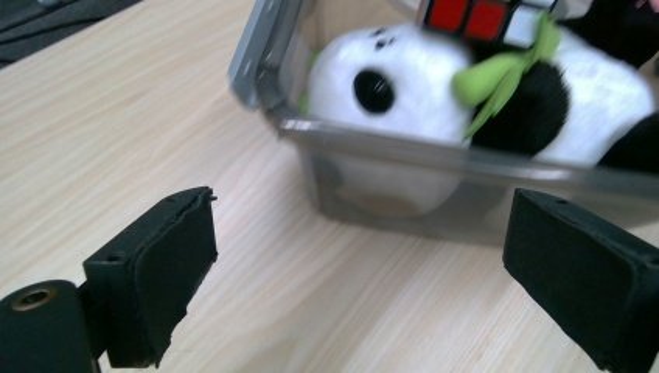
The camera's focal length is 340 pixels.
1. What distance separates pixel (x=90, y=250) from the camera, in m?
Close to 0.238 m.
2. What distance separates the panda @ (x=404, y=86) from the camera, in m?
Close to 0.174 m.
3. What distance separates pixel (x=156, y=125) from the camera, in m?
Close to 0.290 m.
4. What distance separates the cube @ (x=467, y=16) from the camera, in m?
Close to 0.169 m.
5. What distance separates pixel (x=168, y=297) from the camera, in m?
Close to 0.071 m.
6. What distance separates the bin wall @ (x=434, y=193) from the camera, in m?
Close to 0.184 m.
